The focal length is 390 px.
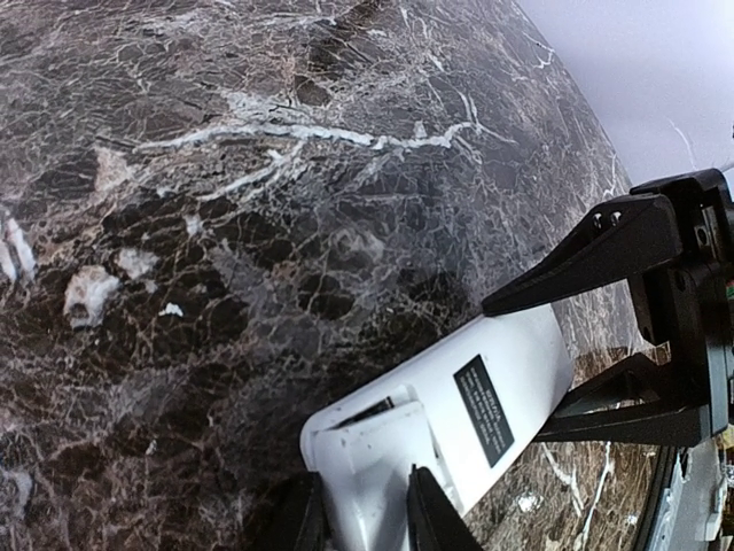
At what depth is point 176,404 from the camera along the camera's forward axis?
8.8 cm

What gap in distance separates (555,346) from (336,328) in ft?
0.339

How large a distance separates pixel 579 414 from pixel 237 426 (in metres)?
0.133

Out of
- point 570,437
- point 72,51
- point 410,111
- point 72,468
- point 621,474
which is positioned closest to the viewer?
point 72,468

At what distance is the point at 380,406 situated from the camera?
0.333 ft

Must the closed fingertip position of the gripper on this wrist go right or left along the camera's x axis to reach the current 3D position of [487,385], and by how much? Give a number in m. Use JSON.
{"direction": "right", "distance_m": 0.042}

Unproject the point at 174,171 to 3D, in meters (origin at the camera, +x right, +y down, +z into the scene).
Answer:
(-0.054, -0.031, 0.105)

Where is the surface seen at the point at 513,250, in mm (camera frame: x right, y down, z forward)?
(82, -14, 195)

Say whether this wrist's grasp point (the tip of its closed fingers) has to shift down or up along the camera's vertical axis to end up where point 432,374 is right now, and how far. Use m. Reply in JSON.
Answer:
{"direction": "up", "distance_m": 0.025}

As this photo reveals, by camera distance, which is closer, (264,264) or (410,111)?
(264,264)

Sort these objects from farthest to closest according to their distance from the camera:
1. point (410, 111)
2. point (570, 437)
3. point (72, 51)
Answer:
1. point (410, 111)
2. point (570, 437)
3. point (72, 51)

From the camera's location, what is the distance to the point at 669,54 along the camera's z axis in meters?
0.393

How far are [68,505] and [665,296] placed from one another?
221 mm

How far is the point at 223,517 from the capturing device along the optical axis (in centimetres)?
8.4

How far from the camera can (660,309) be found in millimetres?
142

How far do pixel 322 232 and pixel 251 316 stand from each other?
0.126 feet

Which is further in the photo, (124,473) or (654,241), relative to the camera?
(654,241)

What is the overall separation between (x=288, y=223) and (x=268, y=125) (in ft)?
0.124

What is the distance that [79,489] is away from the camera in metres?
0.067

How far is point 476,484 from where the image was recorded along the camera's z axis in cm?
11.1

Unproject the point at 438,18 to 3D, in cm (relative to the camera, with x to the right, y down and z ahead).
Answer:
(6.1, -19.3, 24.7)

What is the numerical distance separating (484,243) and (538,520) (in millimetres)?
138

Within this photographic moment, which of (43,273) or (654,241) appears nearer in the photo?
(43,273)

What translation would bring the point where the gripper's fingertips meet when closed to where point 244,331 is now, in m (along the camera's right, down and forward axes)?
(-0.033, -0.039, 0.012)

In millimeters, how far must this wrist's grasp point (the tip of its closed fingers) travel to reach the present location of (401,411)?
22

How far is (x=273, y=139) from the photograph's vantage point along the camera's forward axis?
0.422ft

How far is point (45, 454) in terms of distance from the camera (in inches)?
2.55
